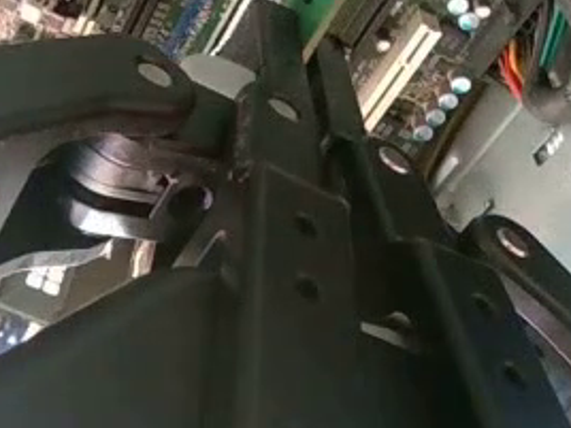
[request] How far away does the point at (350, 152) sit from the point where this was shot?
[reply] 133 mm
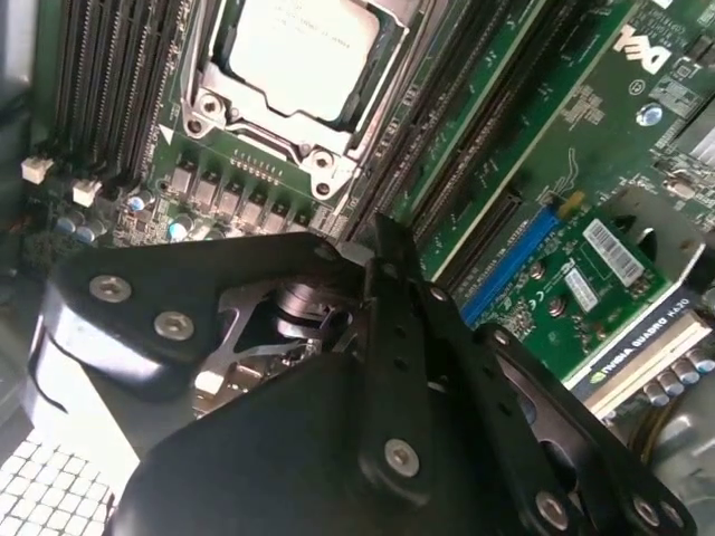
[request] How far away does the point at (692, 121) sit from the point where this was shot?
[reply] 159 mm
